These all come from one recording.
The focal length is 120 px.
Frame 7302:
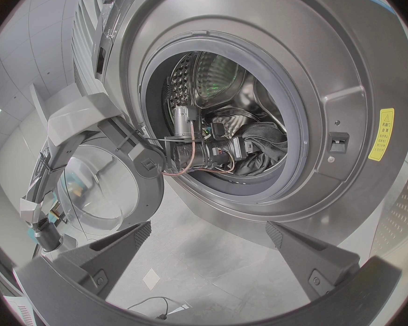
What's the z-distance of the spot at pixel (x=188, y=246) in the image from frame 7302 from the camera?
52.6 cm
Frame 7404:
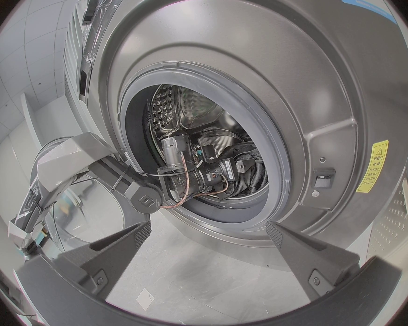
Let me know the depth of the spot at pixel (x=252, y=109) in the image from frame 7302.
38.1 cm
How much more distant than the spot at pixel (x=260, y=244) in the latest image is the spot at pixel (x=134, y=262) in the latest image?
32.1 cm
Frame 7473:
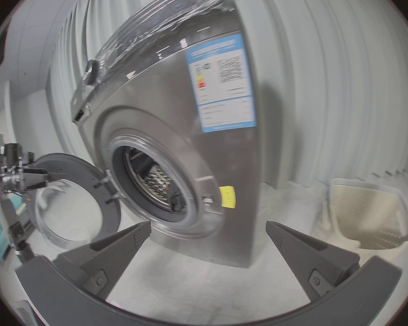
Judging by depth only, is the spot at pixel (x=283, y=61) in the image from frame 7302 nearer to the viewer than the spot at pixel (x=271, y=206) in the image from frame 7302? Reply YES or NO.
YES
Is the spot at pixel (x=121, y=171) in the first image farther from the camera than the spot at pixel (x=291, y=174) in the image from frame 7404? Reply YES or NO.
YES
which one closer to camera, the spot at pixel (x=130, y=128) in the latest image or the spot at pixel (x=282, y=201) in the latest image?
The spot at pixel (x=130, y=128) in the latest image
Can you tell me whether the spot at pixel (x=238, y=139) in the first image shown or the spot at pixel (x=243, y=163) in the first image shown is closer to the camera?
The spot at pixel (x=238, y=139) in the first image shown
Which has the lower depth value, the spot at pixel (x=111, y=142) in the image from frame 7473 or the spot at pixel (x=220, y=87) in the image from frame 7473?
The spot at pixel (x=220, y=87) in the image from frame 7473
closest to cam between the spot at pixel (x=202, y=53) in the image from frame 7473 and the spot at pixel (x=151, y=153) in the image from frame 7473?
The spot at pixel (x=202, y=53) in the image from frame 7473
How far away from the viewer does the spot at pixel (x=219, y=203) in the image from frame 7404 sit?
31.4 cm
